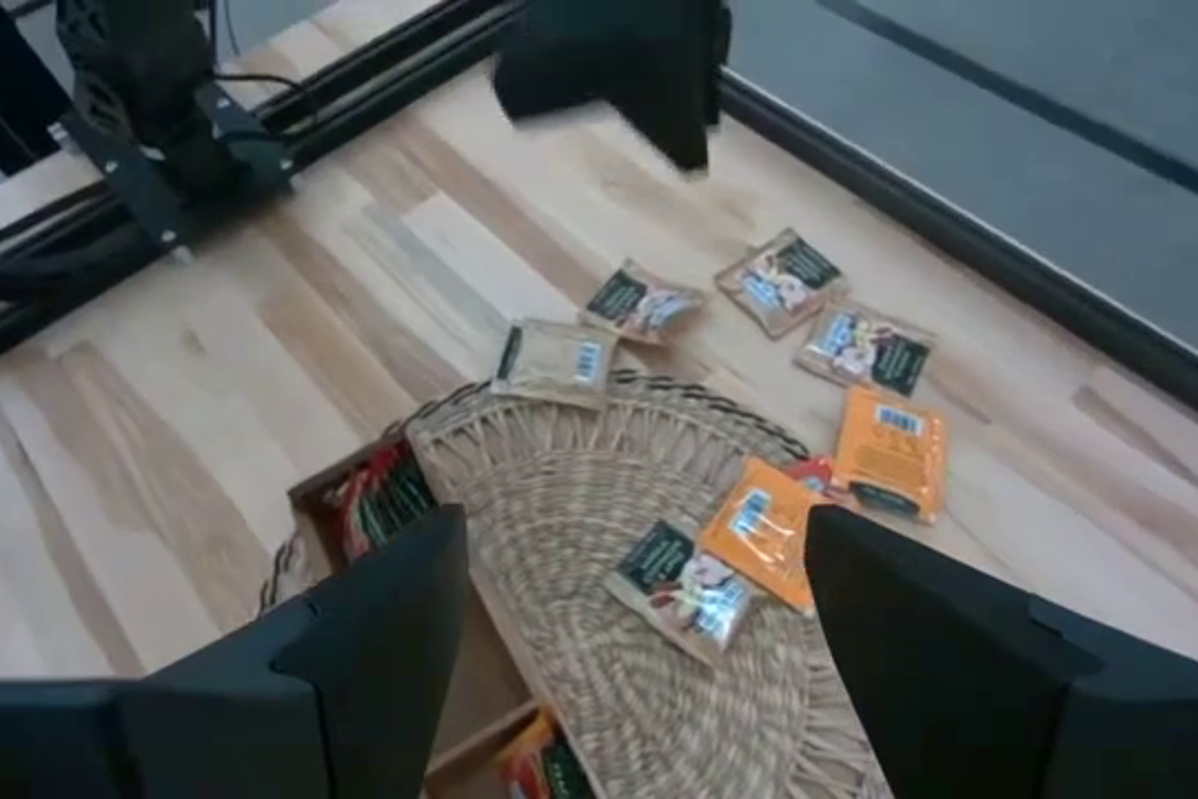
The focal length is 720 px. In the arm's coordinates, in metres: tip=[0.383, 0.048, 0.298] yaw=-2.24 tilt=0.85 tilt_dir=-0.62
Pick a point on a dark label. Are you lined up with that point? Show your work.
Dark label: at (651, 567)
Spot straight below the gripper: (621, 713)
Gap right in the picture: about 0.020 m
Gap up in the picture: about 0.078 m
Picture right, in the arm's axes = (cos(yaw), sin(yaw)) = (cos(-2.24), sin(-2.24)) = (-0.620, -0.784)
Picture up, in the arm's axes = (-sin(yaw), cos(yaw)) = (0.784, -0.620)
Move = gap right * picture right + gap up * picture up = 0.020 * (-0.620, -0.784) + 0.078 * (0.784, -0.620) = (0.049, -0.064) m
New position = tip + move = (0.383, 0.048) + (0.049, -0.064) = (0.432, -0.016) m
Length of the move = sqrt(0.049^2 + (-0.064)^2) = 0.081 m
Lined up (within 0.02 m)? 0.081 >= 0.02, so no
